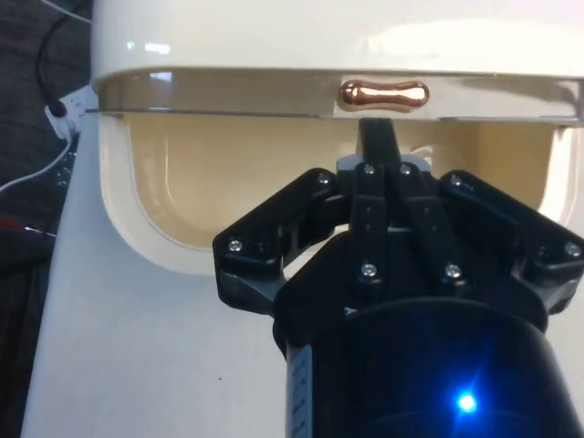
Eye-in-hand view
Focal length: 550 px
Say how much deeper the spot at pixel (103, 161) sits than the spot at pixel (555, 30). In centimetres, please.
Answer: 11.4 cm
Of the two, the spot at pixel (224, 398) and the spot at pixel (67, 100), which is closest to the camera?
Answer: the spot at pixel (224, 398)
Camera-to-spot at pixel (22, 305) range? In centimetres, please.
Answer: 122.6 cm
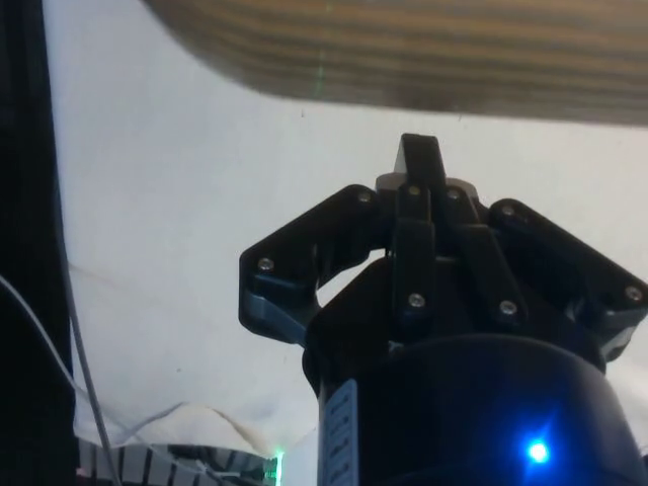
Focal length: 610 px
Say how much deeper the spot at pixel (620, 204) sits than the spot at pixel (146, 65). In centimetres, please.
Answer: 8.6 cm
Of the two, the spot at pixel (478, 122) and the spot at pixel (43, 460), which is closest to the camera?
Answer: the spot at pixel (478, 122)
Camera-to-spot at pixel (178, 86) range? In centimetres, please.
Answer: 44.0 cm
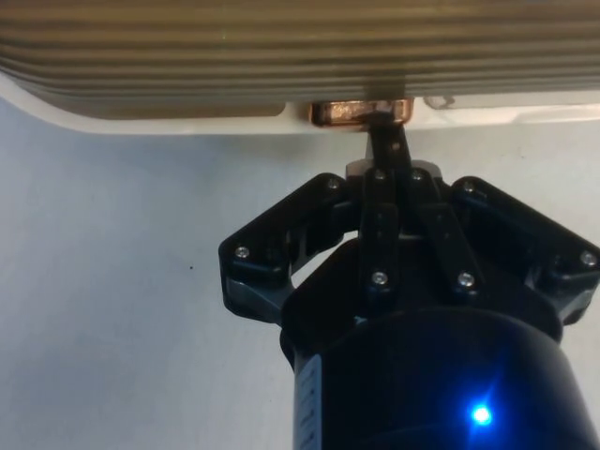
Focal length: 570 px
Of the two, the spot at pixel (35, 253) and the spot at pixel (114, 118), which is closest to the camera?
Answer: the spot at pixel (114, 118)
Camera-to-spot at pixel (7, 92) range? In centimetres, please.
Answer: 23.6 cm
